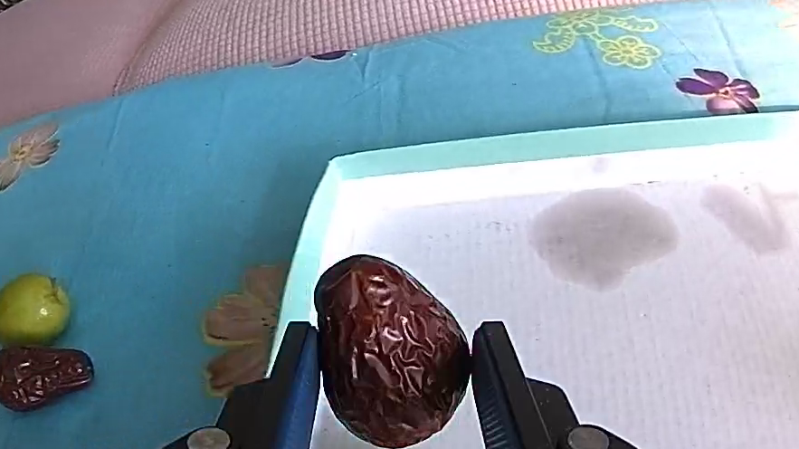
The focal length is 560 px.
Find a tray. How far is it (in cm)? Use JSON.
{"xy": [727, 290], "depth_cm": 18.2}
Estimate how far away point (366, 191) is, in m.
0.245
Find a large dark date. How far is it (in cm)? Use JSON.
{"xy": [394, 358], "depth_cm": 11.0}
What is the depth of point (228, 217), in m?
0.277
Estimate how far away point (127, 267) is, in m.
0.267
